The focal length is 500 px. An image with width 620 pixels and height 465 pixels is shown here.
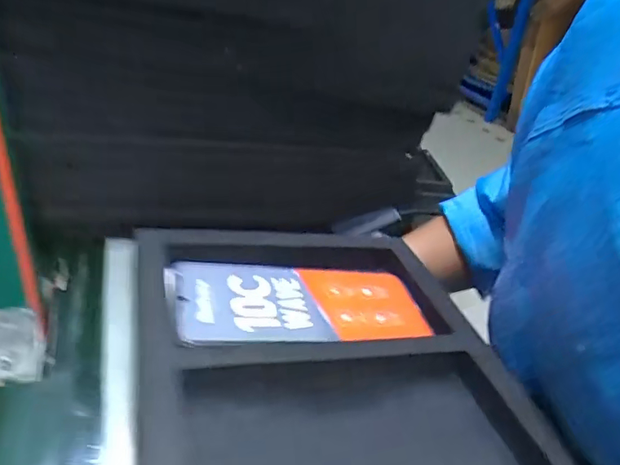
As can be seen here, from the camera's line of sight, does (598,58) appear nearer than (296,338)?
Yes

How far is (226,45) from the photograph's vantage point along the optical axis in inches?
18.60

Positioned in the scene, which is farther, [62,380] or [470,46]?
[470,46]

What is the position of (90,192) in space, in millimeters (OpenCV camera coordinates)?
(-228, -41, 519)

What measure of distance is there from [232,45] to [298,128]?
11.8 centimetres

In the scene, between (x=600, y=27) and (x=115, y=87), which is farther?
(x=115, y=87)

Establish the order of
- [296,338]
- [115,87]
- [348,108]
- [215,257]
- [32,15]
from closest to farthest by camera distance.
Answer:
[296,338], [215,257], [32,15], [115,87], [348,108]

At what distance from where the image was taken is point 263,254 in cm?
37.5

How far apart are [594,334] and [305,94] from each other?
38.5 centimetres

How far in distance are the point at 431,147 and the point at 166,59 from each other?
0.332 meters

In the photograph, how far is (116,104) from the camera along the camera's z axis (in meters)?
0.488

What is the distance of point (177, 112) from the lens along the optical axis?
518mm

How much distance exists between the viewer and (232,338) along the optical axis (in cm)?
29.6

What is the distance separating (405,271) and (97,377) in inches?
10.16

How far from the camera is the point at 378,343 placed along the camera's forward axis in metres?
0.313

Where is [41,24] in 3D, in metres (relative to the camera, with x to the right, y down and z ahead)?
(-0.237, -0.183, 0.441)

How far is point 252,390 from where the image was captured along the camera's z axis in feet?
0.885

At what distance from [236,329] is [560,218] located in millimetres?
191

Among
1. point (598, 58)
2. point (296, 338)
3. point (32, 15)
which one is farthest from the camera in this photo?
point (32, 15)

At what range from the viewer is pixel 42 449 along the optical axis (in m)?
0.353

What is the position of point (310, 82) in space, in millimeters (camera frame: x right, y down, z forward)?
(0, -157, 524)

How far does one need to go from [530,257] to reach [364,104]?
341 mm

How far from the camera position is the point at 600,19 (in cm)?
24.9
